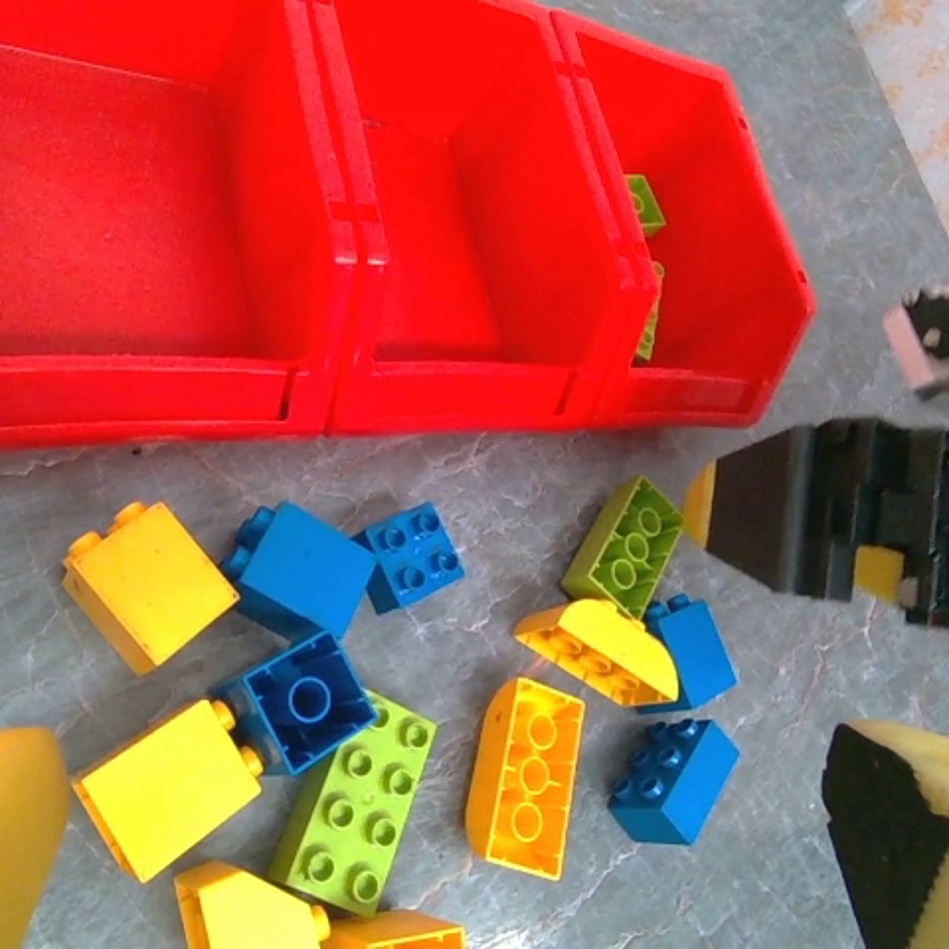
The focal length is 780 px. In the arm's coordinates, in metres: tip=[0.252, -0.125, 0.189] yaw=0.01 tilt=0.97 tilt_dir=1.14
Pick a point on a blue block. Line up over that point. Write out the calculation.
Blue block: at (669, 789)
Where the gripper would land: (161, 783)
Error right in the image ≈ 0.189 m
Error up in the image ≈ -0.002 m
Image right, in the arm's axes = (cos(yaw), sin(yaw)) = (cos(0.01), sin(0.01)) = (1.000, 0.010)
Image up, in the arm's axes = (-sin(yaw), cos(yaw)) = (-0.010, 1.000)
Move = error right × image right + error up × image up = 0.189 × (1.000, 0.010) + (-0.002) × (-0.010, 1.000) = (0.189, 0.000) m
New position = tip + move = (0.252, -0.125) + (0.189, 0.000) = (0.441, -0.125) m
Length of the move = √(0.189² + 0.000²) = 0.189 m
Lined up already (within 0.02 m)? 0.189 ≥ 0.02, so no
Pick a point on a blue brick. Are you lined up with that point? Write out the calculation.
Blue brick: at (301, 702)
Where the gripper would land: (161, 783)
Error right in the image ≈ 0.039 m
Error up in the image ≈ 0.024 m
Image right, in the arm's axes = (cos(yaw), sin(yaw)) = (cos(0.01), sin(0.01)) = (1.000, 0.010)
Image up, in the arm's axes = (-sin(yaw), cos(yaw)) = (-0.010, 1.000)
Move = error right × image right + error up × image up = 0.039 × (1.000, 0.010) + 0.024 × (-0.010, 1.000) = (0.039, 0.024) m
New position = tip + move = (0.252, -0.125) + (0.039, 0.024) = (0.291, -0.101) m
Length of the move = √(0.039² + 0.024²) = 0.046 m
Lined up (within 0.02 m)? 0.046 ≥ 0.02, so no
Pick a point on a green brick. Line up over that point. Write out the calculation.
Green brick: at (335, 855)
Where the gripper would land: (161, 783)
Error right in the image ≈ 0.058 m
Error up in the image ≈ -0.020 m
Image right, in the arm's axes = (cos(yaw), sin(yaw)) = (cos(0.01), sin(0.01)) = (1.000, 0.010)
Image up, in the arm's axes = (-sin(yaw), cos(yaw)) = (-0.010, 1.000)
Move = error right × image right + error up × image up = 0.058 × (1.000, 0.010) + (-0.020) × (-0.010, 1.000) = (0.058, -0.019) m
New position = tip + move = (0.252, -0.125) + (0.058, -0.019) = (0.310, -0.144) m
Length of the move = √(0.058² + (-0.019)²) = 0.061 m
Lined up already (within 0.02 m)? 0.061 ≥ 0.02, so no
